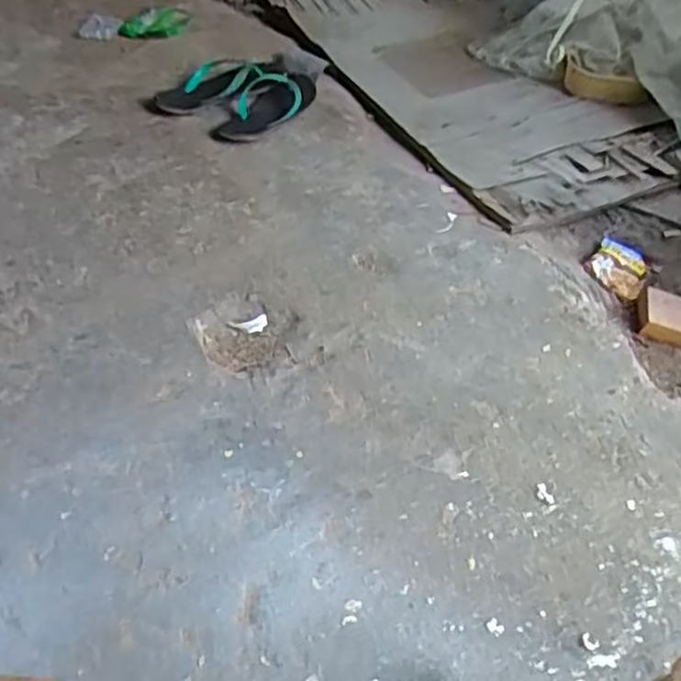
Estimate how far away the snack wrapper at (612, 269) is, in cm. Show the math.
Endpoints: (595, 250), (643, 286)
Real size ≈ 10.2 cm
Apparent size = √((643 - 595)² + (286 - 250)²) = 60 px
Focal length ≈ 730 px
Depth = focal length × real size / apparent size = 730 × 10.2 / 60 = 124.1 cm
